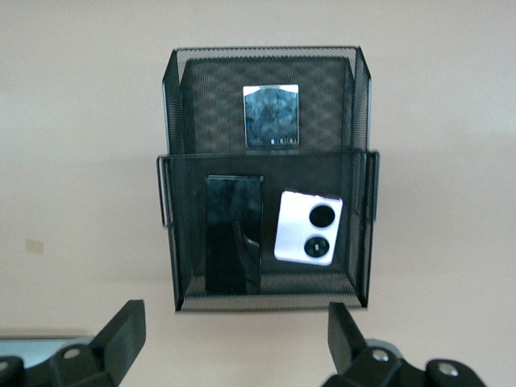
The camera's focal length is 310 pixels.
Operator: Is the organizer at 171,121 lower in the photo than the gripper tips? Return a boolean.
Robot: False.
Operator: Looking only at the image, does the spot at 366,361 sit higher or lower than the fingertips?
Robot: The spot at 366,361 is lower in the image.
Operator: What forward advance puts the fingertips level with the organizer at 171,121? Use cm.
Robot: Something like 24.3 centimetres.
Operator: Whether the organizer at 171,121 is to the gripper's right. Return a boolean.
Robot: false
